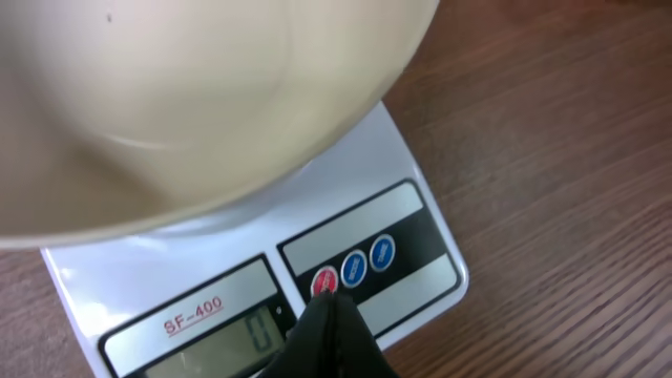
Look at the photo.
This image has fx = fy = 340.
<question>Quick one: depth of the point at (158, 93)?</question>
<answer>12.9 centimetres.</answer>
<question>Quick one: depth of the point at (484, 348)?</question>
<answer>16.6 centimetres.</answer>
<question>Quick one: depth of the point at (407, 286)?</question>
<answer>15.0 centimetres.</answer>
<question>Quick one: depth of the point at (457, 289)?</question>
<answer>15.5 centimetres.</answer>
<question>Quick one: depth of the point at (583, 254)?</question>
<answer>18.5 centimetres.</answer>
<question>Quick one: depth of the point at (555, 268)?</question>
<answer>18.1 centimetres.</answer>
